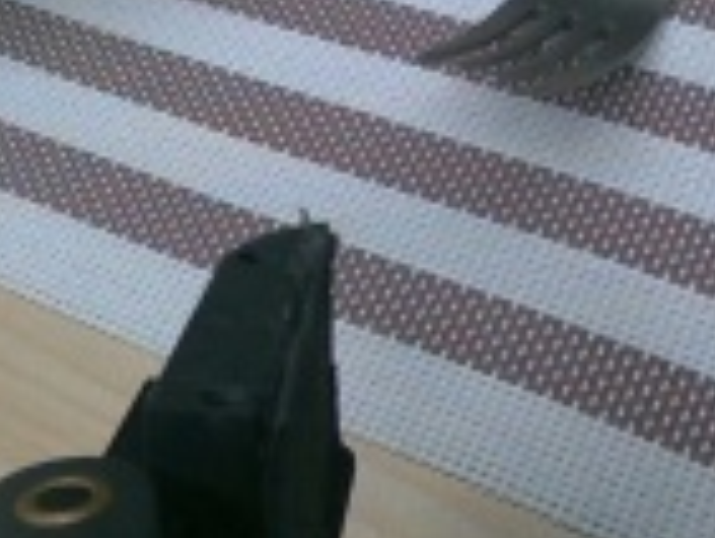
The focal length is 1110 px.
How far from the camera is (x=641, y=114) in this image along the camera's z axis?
0.165 metres

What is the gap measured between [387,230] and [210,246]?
0.027m

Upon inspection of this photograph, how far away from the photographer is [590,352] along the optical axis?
5.81 inches

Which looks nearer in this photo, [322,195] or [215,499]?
[215,499]

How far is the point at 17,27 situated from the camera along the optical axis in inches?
7.81

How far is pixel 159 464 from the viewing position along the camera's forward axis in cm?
7.2

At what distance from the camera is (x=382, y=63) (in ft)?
0.587

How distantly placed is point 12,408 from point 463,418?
6.4 cm

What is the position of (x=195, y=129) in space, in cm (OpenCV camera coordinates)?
(-2.6, -2.3, 17.9)

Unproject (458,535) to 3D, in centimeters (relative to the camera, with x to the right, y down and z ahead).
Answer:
(1.3, 3.3, 13.9)

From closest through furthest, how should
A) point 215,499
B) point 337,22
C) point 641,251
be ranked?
point 215,499, point 641,251, point 337,22

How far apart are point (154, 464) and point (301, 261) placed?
0.026 meters

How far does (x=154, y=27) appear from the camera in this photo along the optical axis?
0.632 ft

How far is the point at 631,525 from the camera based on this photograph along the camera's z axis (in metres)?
0.135

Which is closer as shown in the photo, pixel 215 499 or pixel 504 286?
pixel 215 499

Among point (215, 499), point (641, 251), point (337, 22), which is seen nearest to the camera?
point (215, 499)

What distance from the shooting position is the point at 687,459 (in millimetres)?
138

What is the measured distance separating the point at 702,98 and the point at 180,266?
83mm

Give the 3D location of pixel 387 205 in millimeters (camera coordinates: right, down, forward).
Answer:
(5, -10, 165)

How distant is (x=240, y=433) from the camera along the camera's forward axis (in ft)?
0.233

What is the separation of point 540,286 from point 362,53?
0.053 m
